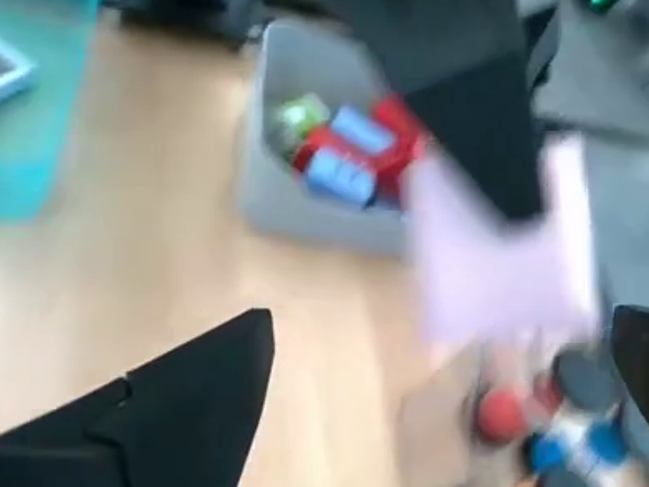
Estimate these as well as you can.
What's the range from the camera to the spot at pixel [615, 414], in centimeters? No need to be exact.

33

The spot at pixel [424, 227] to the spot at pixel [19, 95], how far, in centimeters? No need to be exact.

35

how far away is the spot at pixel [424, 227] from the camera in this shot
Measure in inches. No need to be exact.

5

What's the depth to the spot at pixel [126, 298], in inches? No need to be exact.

13

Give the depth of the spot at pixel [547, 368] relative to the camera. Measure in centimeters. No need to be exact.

33

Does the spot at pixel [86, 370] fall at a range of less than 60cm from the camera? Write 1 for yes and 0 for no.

1

